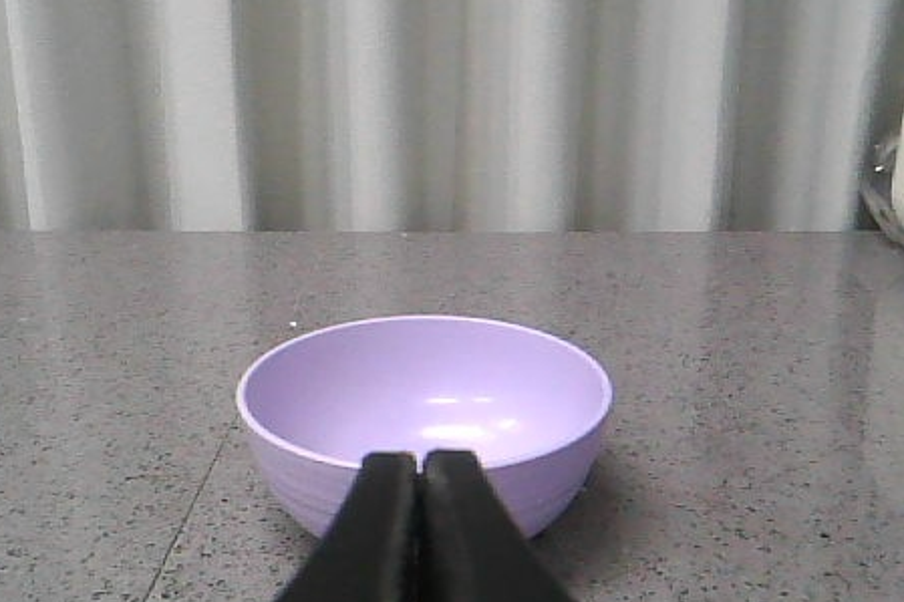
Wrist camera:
1. Say the depth of the bowl. Report lengths in millimetres. Roughly is fine.
Around 407 millimetres.
2. teleop check: sideways distance from claw to the bowl in millimetres? Roughly is fine.
38 millimetres right to line up with the bowl.
